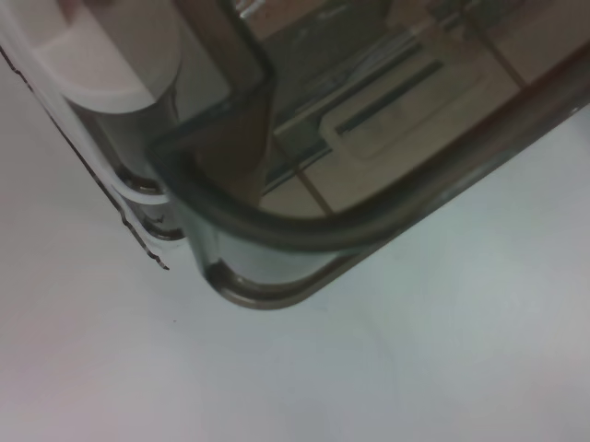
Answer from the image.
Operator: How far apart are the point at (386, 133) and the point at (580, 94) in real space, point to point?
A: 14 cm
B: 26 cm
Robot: B: 26 cm
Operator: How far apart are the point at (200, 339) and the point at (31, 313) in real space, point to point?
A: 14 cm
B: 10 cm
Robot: B: 10 cm
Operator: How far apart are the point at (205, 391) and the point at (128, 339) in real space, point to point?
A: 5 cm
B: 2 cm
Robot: A: 5 cm
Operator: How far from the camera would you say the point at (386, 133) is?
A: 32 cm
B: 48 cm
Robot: A: 32 cm
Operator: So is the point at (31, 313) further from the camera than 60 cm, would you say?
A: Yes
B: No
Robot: B: No
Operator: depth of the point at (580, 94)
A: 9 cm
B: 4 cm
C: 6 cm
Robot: C: 6 cm
